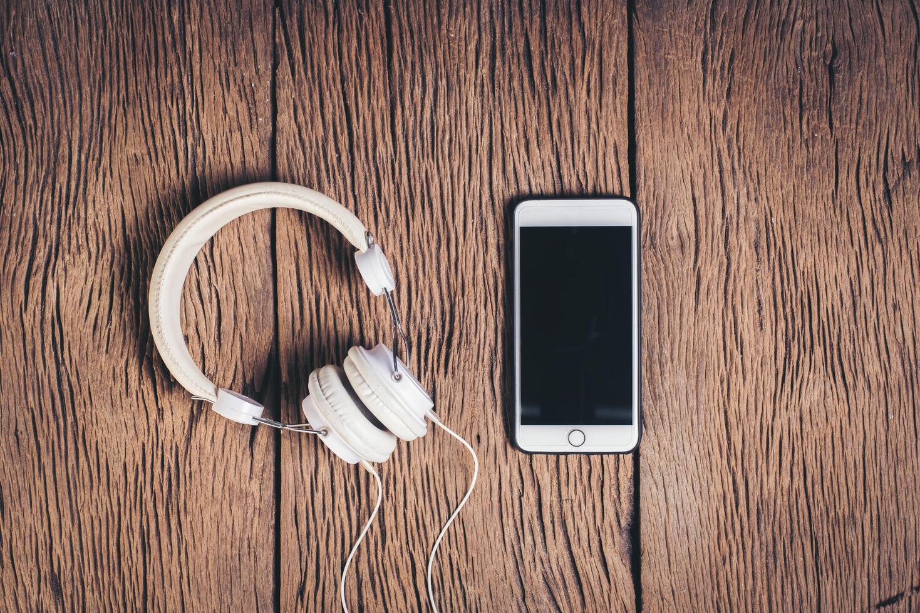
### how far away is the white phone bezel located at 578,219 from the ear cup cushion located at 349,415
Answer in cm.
around 18.7 cm

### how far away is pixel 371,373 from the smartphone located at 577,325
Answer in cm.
around 13.7 cm

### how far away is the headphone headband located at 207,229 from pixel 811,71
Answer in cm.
around 39.7 cm

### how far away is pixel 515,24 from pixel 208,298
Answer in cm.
around 26.7 cm

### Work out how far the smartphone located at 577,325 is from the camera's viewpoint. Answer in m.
around 0.453 m

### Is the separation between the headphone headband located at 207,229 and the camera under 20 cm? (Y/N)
N

